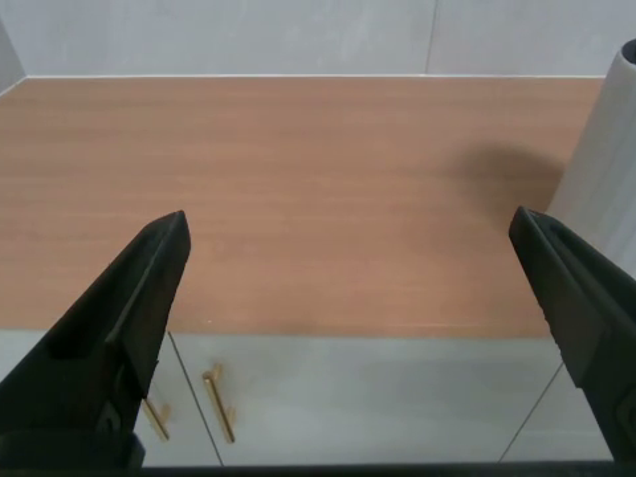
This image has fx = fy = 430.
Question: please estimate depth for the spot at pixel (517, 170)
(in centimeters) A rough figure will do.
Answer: 53cm

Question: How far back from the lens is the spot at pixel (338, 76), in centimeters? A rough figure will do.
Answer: 78cm

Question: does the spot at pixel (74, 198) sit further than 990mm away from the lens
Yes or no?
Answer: No

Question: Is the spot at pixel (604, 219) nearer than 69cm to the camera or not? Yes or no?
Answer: Yes

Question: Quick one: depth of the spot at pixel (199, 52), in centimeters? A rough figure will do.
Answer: 76cm

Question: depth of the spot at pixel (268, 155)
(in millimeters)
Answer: 560mm

